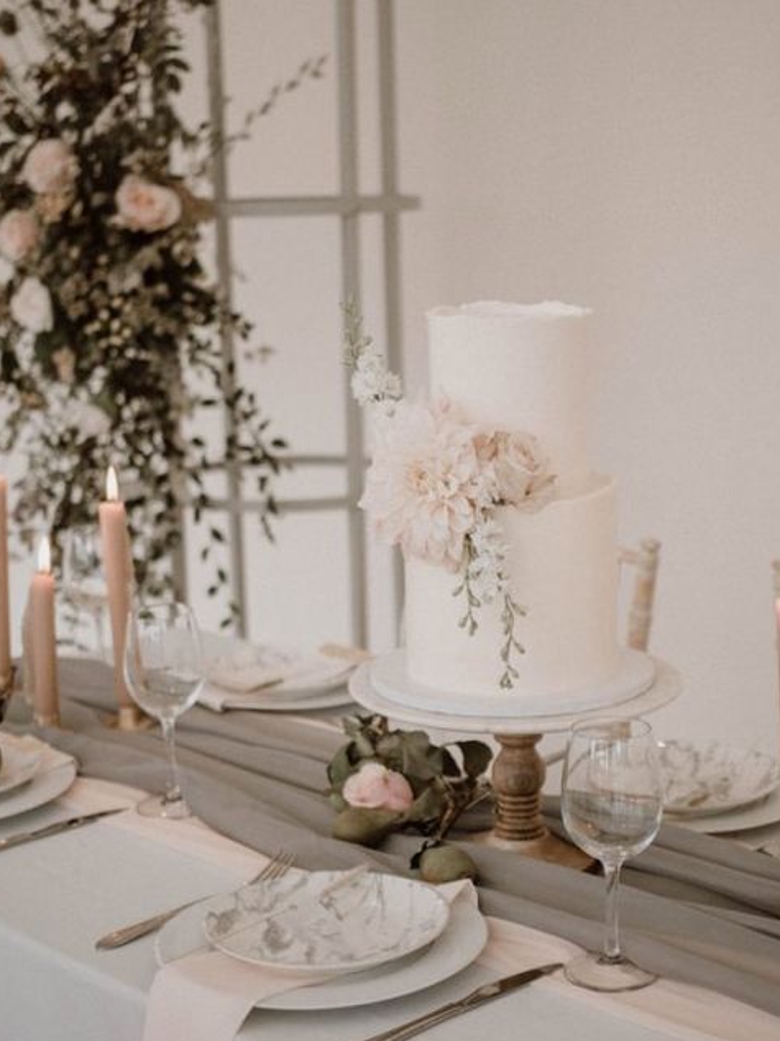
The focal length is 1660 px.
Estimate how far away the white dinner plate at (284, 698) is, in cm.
221.1
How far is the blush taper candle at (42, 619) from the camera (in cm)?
210.2
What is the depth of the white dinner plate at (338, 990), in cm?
141.5
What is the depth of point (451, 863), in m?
1.595
